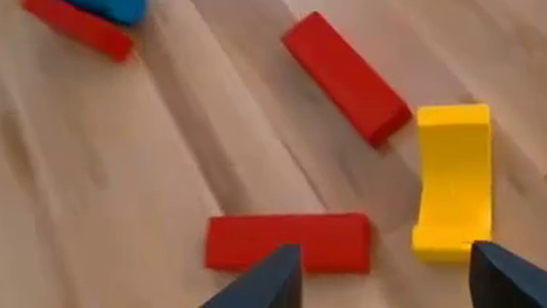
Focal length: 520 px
Input: what's the real distance the spot at [379, 208] to the spot at [33, 183]
(Unit: millimeters) Don't use digits.
Output: Two hundred eight millimetres
Input: what depth is the spot at [541, 257] at
(Unit: millimeters) Don't use digits.
Output: Two hundred millimetres
Input: Distance from camera to the spot at [25, 66] minus distance to the spot at [175, 147]: what is it? (Unit: millimeters) Don't use digits.
Output: Seventy-one millimetres
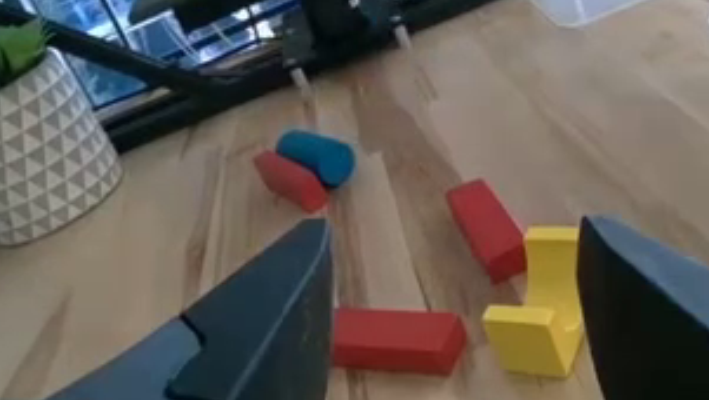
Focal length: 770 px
Input: what's the real distance the spot at [420, 1] to the spot at [658, 194]
(Unit: millimeters) Don't use digits.
Output: Four hundred thirty-three millimetres
Input: what depth is the spot at [420, 1] at
(Unit: millimeters) Don't use digits.
Output: Seven hundred fifty-seven millimetres
Input: Distance from camera to the spot at [130, 337] minus distance to the spot at [658, 194]: what is it? (Unit: millimeters) Don't use digits.
Output: Eighty-seven millimetres
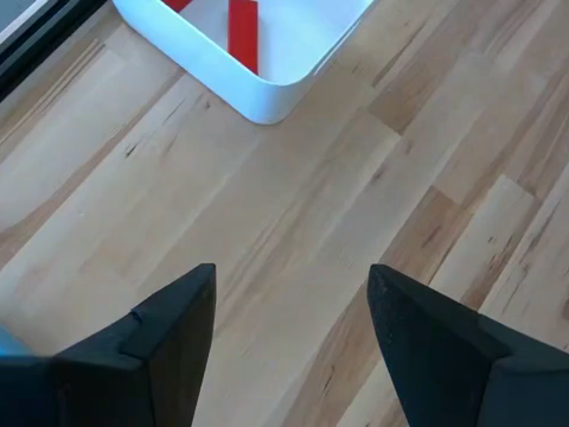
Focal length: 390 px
Input: what's the real distance the spot at [413, 191] to the spot at [98, 337]
(Unit: millimeters) Don't use digits.
Output: Three hundred millimetres
Input: what depth is the spot at [410, 155] at
(Unit: millimeters) Don't use digits.
Output: Three hundred thirty-three millimetres
Input: Distance from camera to the spot at [55, 176] minus distance to the spot at [98, 337]: what is it? (Unit: millimeters) Don't use digits.
Output: Two hundred twenty-six millimetres
